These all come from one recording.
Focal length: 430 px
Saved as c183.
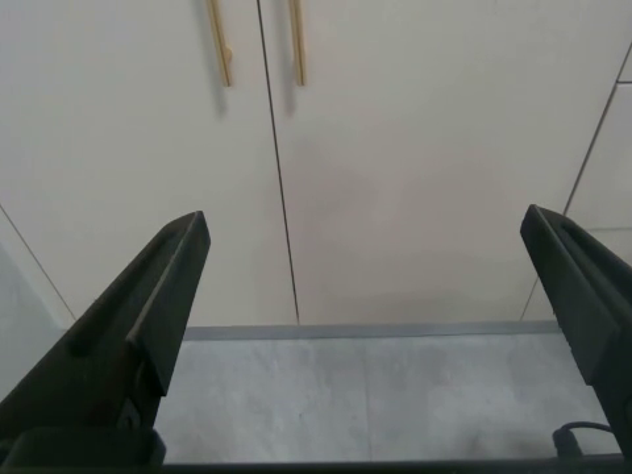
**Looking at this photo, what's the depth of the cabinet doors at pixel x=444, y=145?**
53.2 cm

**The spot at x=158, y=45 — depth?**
46.2 cm

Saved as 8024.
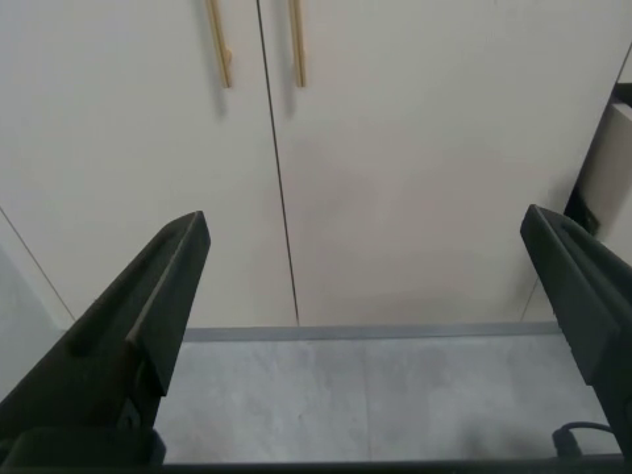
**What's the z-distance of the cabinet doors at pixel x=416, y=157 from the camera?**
54.3 cm

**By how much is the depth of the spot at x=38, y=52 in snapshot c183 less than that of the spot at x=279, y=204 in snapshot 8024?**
12.1 cm

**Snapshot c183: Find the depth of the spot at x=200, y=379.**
80.4 cm

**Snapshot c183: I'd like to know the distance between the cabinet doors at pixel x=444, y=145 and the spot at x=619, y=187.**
26.4 cm

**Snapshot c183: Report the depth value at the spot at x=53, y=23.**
45.1 cm

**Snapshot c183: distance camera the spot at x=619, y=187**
56.8 cm

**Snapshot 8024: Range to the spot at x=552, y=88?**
48.4 cm

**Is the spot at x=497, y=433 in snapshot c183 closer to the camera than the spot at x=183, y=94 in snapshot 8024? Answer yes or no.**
no

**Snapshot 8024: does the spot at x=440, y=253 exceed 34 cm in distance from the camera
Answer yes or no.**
yes

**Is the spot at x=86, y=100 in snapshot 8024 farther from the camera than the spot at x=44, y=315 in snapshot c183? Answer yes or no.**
no

